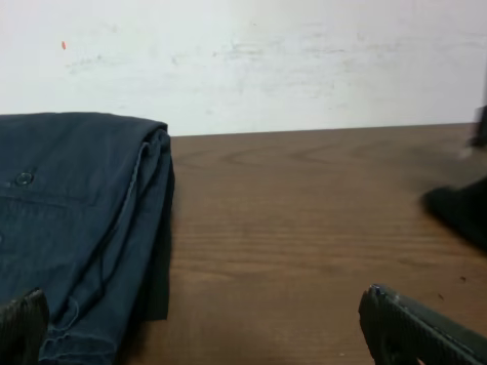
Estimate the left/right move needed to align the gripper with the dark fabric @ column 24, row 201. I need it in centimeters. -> Left 14.7 centimetres
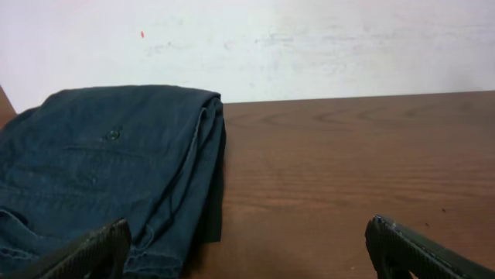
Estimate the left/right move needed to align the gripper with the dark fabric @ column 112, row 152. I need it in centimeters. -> Left 14.7 centimetres
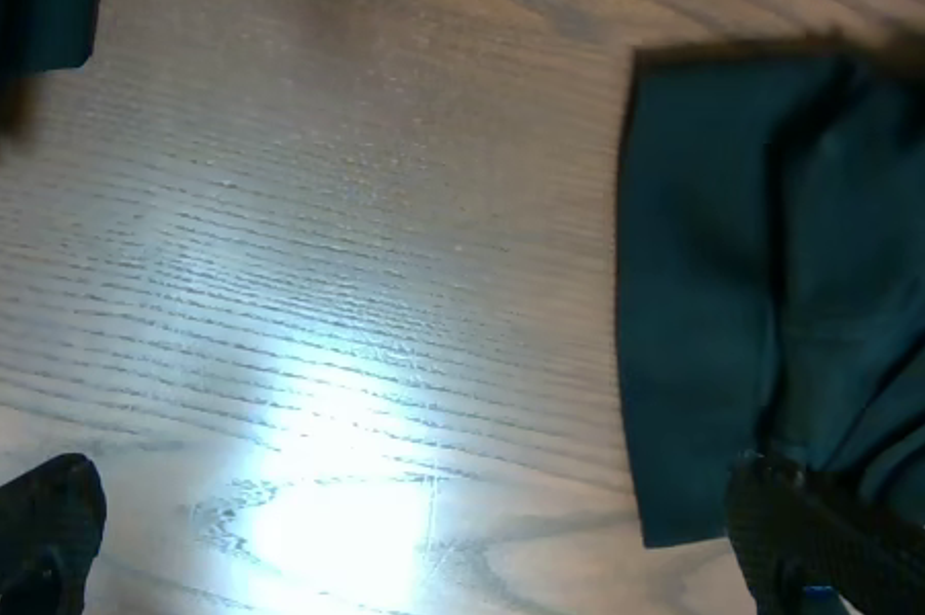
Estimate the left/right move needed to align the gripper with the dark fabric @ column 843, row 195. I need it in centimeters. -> Right 16.6 centimetres
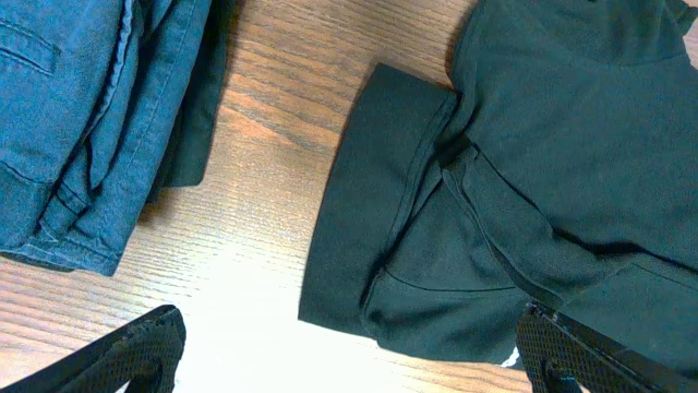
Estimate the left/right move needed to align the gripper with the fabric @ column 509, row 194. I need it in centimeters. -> Right 13.4 centimetres
